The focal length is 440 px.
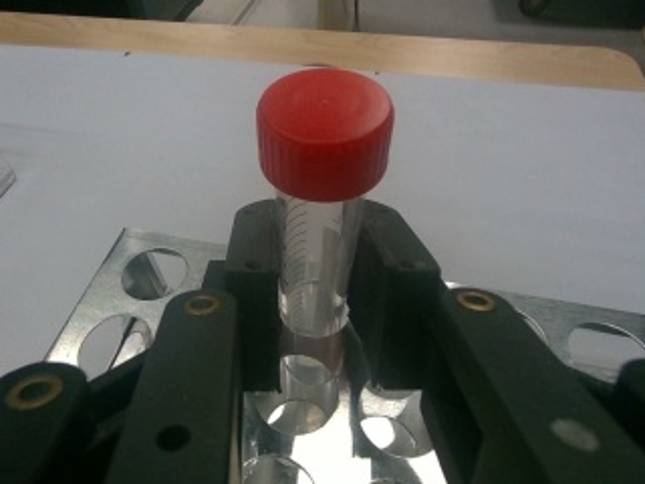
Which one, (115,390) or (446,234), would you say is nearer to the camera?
(115,390)

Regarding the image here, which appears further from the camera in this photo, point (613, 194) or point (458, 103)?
point (458, 103)

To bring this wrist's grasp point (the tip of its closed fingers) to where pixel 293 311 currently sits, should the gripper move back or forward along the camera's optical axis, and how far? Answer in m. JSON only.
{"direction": "back", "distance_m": 0.020}

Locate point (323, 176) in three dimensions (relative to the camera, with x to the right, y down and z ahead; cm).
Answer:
(0.0, -1.0, 6.4)

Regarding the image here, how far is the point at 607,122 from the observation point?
11.37 inches

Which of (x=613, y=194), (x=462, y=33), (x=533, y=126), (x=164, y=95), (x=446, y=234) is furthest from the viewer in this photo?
(x=462, y=33)

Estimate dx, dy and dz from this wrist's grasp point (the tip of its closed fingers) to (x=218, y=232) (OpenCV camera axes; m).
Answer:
(-0.053, -0.011, 0.112)

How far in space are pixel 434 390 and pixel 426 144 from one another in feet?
0.710

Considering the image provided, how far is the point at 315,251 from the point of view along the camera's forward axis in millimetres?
80

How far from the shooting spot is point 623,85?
0.354m

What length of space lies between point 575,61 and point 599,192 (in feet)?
0.608

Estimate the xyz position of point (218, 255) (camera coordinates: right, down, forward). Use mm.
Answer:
(-28, 4, 117)

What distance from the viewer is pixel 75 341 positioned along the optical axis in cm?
10.6

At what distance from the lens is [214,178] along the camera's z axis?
0.252 metres

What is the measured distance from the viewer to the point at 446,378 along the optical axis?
75 millimetres

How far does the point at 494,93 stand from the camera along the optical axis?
12.11 inches

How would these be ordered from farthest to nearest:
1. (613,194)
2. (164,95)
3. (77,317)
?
(164,95) > (613,194) > (77,317)

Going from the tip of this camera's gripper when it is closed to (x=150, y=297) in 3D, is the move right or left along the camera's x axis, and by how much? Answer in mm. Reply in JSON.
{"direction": "left", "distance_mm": 45}

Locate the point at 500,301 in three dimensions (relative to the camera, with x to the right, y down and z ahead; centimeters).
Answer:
(2.9, 1.0, 7.6)

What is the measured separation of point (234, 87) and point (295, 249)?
0.264m

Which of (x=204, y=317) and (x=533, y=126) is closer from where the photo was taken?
(x=204, y=317)

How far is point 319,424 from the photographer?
0.296 ft

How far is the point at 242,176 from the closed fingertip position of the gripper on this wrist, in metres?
0.154

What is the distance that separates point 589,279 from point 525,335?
0.564 ft

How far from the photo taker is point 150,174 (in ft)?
0.829

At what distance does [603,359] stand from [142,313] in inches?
7.06

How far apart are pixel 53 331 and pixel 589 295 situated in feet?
0.791
